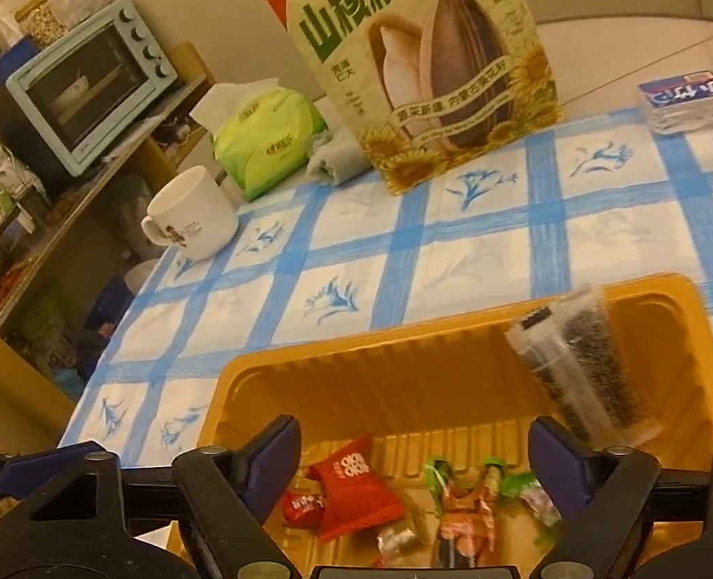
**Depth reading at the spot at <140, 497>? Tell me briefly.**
Estimated at 8.4 cm.

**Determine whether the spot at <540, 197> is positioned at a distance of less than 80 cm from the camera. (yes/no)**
Yes.

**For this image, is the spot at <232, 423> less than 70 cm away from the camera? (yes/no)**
Yes.

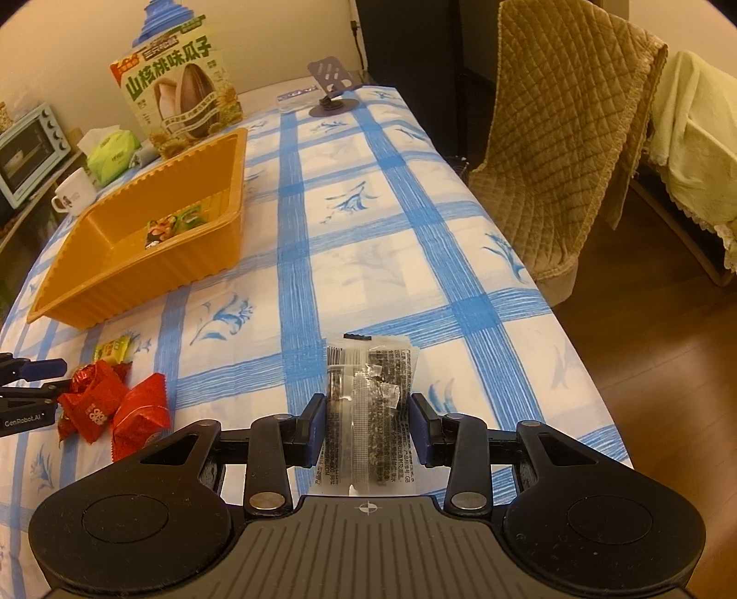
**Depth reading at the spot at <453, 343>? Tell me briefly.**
Estimated at 21.6 cm.

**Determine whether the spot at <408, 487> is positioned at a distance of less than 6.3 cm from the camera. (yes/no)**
No.

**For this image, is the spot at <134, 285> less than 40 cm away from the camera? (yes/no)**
Yes.

